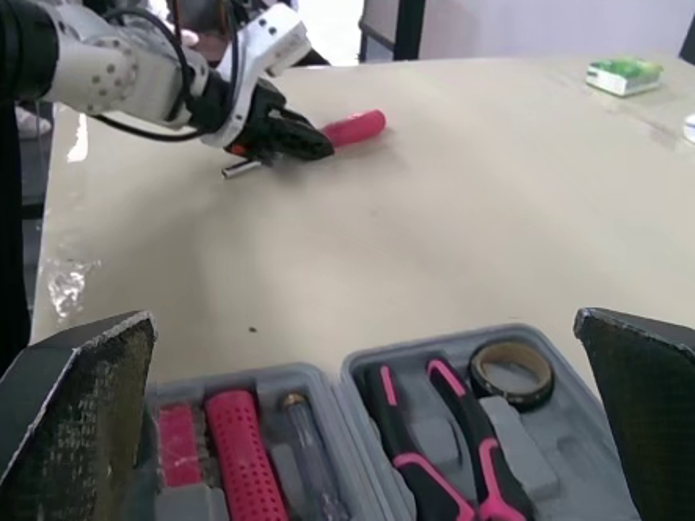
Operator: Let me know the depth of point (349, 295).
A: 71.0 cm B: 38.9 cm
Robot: B
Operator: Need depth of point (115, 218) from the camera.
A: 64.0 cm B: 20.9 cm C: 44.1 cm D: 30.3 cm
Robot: C
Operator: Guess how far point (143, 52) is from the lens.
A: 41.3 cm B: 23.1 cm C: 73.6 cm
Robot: A
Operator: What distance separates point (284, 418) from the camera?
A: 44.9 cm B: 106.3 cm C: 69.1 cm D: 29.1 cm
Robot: D
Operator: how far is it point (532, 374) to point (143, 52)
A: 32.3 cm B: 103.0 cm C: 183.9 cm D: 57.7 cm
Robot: A
